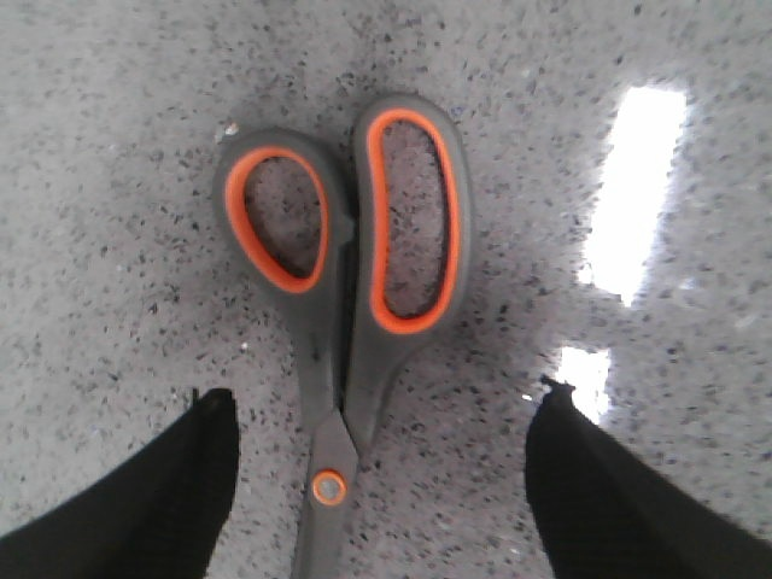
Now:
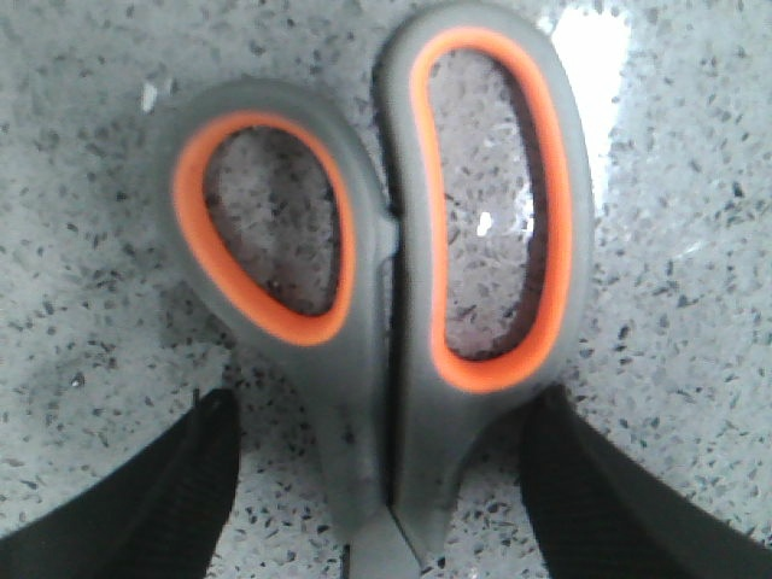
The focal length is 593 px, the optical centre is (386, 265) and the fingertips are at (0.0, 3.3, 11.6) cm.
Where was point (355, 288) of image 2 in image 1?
[326, 258]
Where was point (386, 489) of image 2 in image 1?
[339, 398]
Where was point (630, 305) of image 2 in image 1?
[507, 291]
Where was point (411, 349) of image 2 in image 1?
[359, 301]
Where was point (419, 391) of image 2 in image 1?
[361, 329]
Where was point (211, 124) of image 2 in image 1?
[252, 151]
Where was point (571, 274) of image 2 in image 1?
[458, 259]
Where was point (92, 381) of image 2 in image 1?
[162, 310]
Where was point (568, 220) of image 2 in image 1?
[458, 224]
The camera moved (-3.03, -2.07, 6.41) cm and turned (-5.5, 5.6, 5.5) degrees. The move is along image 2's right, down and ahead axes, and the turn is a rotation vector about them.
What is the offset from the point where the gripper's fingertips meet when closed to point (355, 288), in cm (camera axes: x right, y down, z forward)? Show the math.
In image 1: (326, 258)
Lens distortion: small
Without the rotation = (326, 258) rotated by (5.5, -5.6, -5.5) degrees = (263, 209)
Shift in x = 263 - 355 = -92 px
Pixels from centre = 263 - 386 = -123 px
Depth = (focal length × move right - pixels from centre × move ahead) / shift = (593 × (-3.03) - (-123) × 6.41) / (-92) = (-1796.79 - (-788.43)) / (-92) = -1008.36 / (-92) = 11.0 cm
Right of the camera = (x - centre x) × depth / focal length = (355 - 386) × 11.0 / 593 = -0.6 cm
Down from the camera = (y - centre y) × depth / focal length = (288 - 265) × 11.0 / 593 = 0.4 cm
From the fingertips = (right, down, depth) - fingertips = (-0.6, 0.4, 11.0) - (0.0, 3.3, 11.6) = (-0.6, -2.9, -0.6) cm
Would the fingertips close on that exact spot? no
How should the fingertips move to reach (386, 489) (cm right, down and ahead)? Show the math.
In image 1: (339, 398)
Lens distortion: small
Without the rotation = (339, 398) rotated by (5.5, -5.6, -5.5) degrees = (292, 347)
Shift in y = 347 - 489 = -142 px
Pixels from centre = 347 - 265 = 82 px
Depth = (focal length × move down - pixels from centre × move ahead) / shift = (593 × (-2.07) - 82 × 6.41) / (-142) = (-1227.51 - 525.62) / (-142) = -1753.13 / (-142) = 12.3 cm
Right of the camera = (x - centre x) × depth / focal length = (386 - 386) × 12.3 / 593 = 0.0 cm
Down from the camera = (y - centre y) × depth / focal length = (489 - 265) × 12.3 / 593 = 4.6 cm
From the fingertips = (right, down, depth) - fingertips = (0.0, 4.6, 12.3) - (0.0, 3.3, 11.6) = (0.0, 1.3, 0.7) cm
Would the fingertips close on that exact spot? maybe
